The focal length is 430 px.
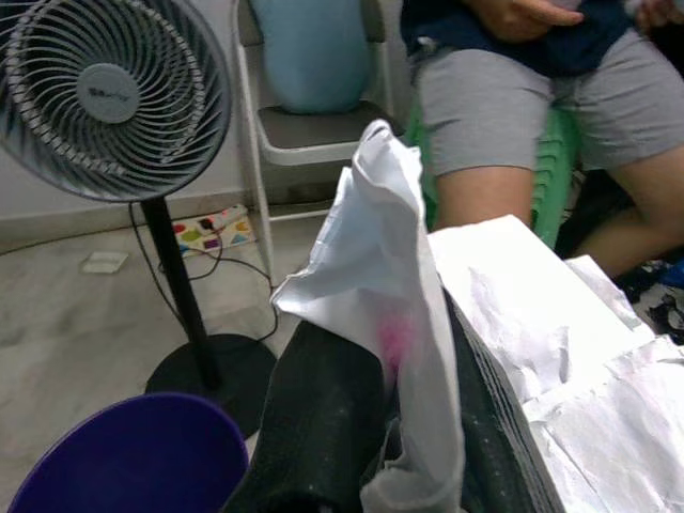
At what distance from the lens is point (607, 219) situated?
0.836 meters

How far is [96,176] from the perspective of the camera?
0.513 meters

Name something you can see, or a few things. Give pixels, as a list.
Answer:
- crumpled white tissue [391, 268]

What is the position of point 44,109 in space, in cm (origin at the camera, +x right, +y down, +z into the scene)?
(-32.3, -15.6, 47.0)

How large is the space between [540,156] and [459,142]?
223 millimetres

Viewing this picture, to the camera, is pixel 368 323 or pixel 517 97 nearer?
pixel 368 323

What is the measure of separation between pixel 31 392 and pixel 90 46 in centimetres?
79.9

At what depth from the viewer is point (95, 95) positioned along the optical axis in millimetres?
470

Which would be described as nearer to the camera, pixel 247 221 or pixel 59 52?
pixel 59 52

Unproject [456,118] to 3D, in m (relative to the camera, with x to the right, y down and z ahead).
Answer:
(0.165, -0.194, 0.625)

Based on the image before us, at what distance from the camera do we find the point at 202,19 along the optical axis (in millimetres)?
489

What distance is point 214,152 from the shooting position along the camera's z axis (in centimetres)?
53.0

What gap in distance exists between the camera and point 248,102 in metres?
1.130

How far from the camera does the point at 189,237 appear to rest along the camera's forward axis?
4.406 feet

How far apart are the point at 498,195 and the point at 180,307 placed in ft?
1.854

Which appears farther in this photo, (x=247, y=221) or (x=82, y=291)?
(x=247, y=221)

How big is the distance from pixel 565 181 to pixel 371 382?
2.806 ft

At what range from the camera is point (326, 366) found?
6.3 cm
